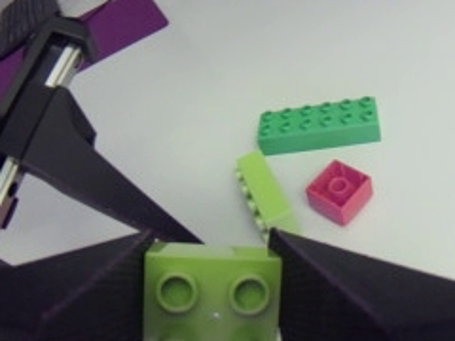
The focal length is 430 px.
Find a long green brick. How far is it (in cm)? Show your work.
Position in the image: (321, 124)
Edge pixels: (257, 134), (377, 118)
Span in pixels = sqrt((377 - 257)^2 + (134 - 118)^2) = 121 px
Physical span ≈ 9.3 cm
Depth = focal length * physical span / span in pixels = 430 * 9.3 / 121 = 33.0 cm
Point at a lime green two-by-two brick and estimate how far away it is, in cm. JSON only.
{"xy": [213, 290], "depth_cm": 9.6}
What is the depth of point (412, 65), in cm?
36.1
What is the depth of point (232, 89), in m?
0.428
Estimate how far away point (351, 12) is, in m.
0.463
